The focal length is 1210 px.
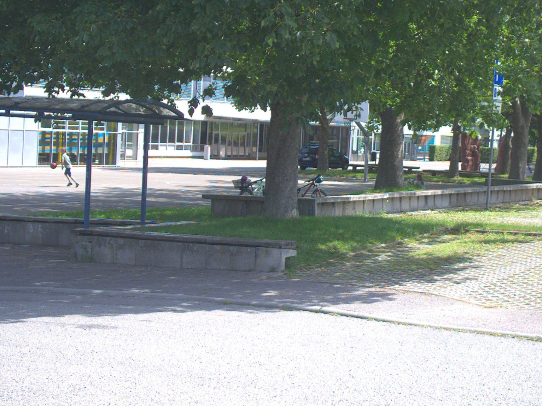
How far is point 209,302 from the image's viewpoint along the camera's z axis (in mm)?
13940

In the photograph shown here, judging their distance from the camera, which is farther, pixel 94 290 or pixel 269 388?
pixel 94 290

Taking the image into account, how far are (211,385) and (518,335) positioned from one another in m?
3.65

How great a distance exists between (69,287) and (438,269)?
192 inches

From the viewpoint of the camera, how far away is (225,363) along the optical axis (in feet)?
32.1

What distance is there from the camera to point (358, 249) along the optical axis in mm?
17752

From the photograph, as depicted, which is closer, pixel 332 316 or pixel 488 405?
pixel 488 405

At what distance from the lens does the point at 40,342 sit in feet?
35.9

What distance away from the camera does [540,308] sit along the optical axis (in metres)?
13.5

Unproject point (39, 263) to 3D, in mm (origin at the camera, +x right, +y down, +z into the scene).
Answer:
(-3408, 885, 17881)

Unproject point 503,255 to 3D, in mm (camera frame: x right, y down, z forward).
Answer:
(3393, 761, 17603)

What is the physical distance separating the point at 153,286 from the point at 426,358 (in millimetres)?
5944

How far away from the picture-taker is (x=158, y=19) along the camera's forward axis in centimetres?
1525

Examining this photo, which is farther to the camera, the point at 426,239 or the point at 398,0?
the point at 426,239

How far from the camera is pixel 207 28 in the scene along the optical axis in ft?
45.7

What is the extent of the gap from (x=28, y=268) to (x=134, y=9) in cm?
392

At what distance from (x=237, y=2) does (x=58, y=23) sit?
3.03 meters

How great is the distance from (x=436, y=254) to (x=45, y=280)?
5.61m

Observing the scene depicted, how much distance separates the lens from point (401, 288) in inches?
580

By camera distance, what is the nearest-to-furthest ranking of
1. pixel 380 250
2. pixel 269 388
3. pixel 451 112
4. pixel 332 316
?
pixel 269 388
pixel 332 316
pixel 380 250
pixel 451 112

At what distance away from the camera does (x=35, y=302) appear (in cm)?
1415

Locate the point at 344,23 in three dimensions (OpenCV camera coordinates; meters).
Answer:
(0.91, -2.20, 14.93)

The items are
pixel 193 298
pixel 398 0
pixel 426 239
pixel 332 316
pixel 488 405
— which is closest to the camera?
pixel 488 405
